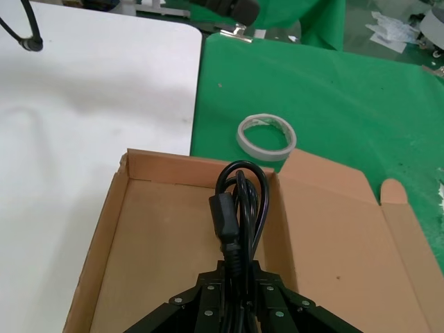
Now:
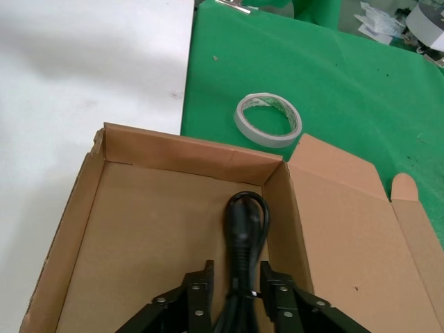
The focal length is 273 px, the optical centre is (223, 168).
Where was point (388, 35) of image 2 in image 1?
[402, 42]
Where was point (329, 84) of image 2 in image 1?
[324, 101]
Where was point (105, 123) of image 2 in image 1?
[128, 149]
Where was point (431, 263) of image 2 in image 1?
[418, 259]
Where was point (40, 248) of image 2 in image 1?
[81, 247]
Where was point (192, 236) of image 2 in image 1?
[199, 238]
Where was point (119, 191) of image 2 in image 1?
[140, 202]
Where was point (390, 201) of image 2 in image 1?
[380, 205]
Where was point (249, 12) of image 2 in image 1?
[250, 41]
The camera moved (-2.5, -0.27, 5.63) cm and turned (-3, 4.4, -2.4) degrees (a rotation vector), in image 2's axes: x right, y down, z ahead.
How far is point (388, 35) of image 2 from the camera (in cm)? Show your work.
In image 1: (402, 42)
Lens distortion: small
Without the rotation = (402, 42) rotated by (3, -4.4, 2.4) degrees = (382, 38)
Parallax in x = 382 - 388 = -6 px, too small to triangulate
Depth by eye: about 264.8 cm
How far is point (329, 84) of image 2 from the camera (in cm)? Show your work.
In image 1: (324, 101)
Lens distortion: small
Without the rotation = (324, 101) rotated by (3, -4.4, 2.4) degrees = (305, 91)
Parallax in x = 305 - 329 = -24 px
Pixels from centre = 305 - 223 = 82 px
Depth = (focal length * move right - pixels from centre * move ahead) / parallax = (273 * (-2.5) - 82 * 5.63) / (-24) = (-682.5 - 461.66) / (-24) = -1144.16 / (-24) = 47.7 cm
